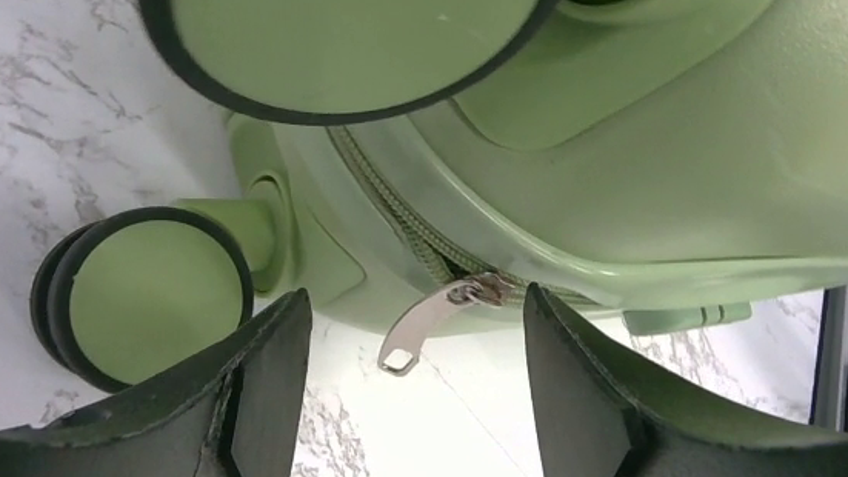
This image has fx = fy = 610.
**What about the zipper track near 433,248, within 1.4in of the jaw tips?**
yes

